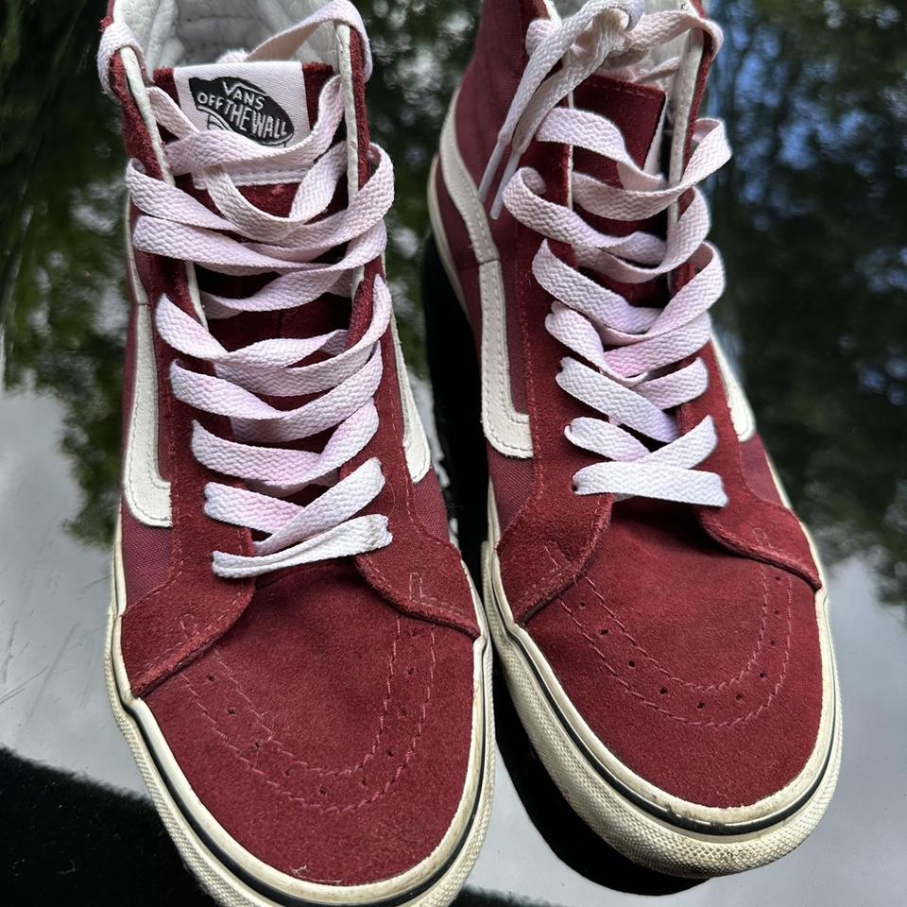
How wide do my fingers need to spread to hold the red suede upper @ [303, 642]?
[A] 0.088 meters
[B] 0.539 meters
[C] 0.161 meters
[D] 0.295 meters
A
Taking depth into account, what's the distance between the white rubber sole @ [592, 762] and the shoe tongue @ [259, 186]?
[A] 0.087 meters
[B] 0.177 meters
B
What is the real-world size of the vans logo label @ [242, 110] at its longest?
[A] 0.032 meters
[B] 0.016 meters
A
